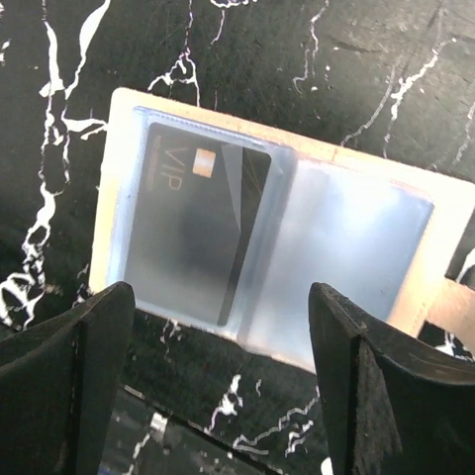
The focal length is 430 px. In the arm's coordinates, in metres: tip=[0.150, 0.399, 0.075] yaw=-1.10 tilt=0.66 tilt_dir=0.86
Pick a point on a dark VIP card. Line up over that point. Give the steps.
Dark VIP card: at (191, 223)
Going straight down, the gripper lands at: (250, 255)
Gap right in the picture ≈ -0.027 m
Gap up in the picture ≈ 0.014 m
Picture right, in the arm's axes = (cos(yaw), sin(yaw)) = (cos(-1.10), sin(-1.10)) = (0.454, -0.891)
Picture up, in the arm's axes = (-sin(yaw), cos(yaw)) = (0.891, 0.454)
Move = gap right · picture right + gap up · picture up = -0.027 · (0.454, -0.891) + 0.014 · (0.891, 0.454) = (0.000, 0.030) m
New position = tip + move = (0.150, 0.399) + (0.000, 0.030) = (0.150, 0.429) m
Distance to move = √(0.000² + 0.030²) = 0.030 m
Lined up already (within 0.02 m)? 0.030 ≥ 0.02, so no
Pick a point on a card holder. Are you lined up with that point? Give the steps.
Card holder: at (453, 214)
Going straight down, the gripper lands at: (250, 255)
Gap right in the picture ≈ 0.082 m
Gap up in the picture ≈ 0.021 m
Picture right, in the arm's axes = (cos(yaw), sin(yaw)) = (cos(-1.10), sin(-1.10)) = (0.454, -0.891)
Picture up, in the arm's axes = (-sin(yaw), cos(yaw)) = (0.891, 0.454)
Move = gap right · picture right + gap up · picture up = 0.082 · (0.454, -0.891) + 0.021 · (0.891, 0.454) = (0.056, -0.064) m
New position = tip + move = (0.150, 0.399) + (0.056, -0.064) = (0.206, 0.335) m
Distance to move = √(0.056² + (-0.064)²) = 0.085 m
Lined up (within 0.02 m)? 0.085 ≥ 0.02, so no
